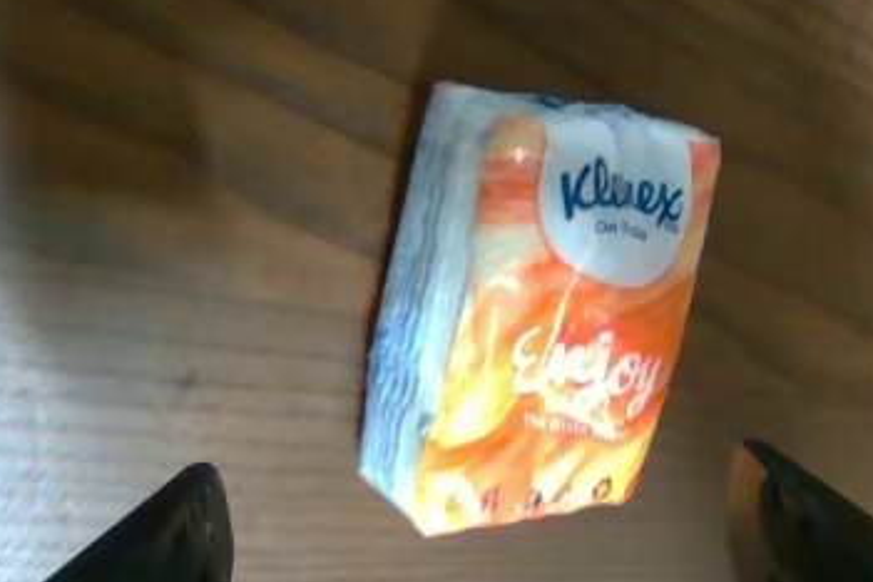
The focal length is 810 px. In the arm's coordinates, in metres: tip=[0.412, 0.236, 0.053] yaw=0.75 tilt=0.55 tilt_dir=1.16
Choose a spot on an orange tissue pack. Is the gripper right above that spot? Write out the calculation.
Orange tissue pack: at (560, 187)
Going straight down, the gripper lands at: (296, 359)
Gap right in the image ≈ 0.033 m
Gap up in the image ≈ 0.034 m
Image right, in the arm's axes = (cos(yaw), sin(yaw)) = (cos(0.75), sin(0.75)) = (0.732, 0.682)
Image up, in the arm's axes = (-sin(yaw), cos(yaw)) = (-0.682, 0.732)
Move = gap right × image right + gap up × image up = 0.033 × (0.732, 0.682) + 0.034 × (-0.682, 0.732) = (0.001, 0.047) m
Target = tip + move = (0.412, 0.236) + (0.001, 0.047) = (0.413, 0.283) m
Length of the move = √(0.001² + 0.047²) = 0.047 m
Lined up (within 0.02 m)? 0.047 ≥ 0.02, so no
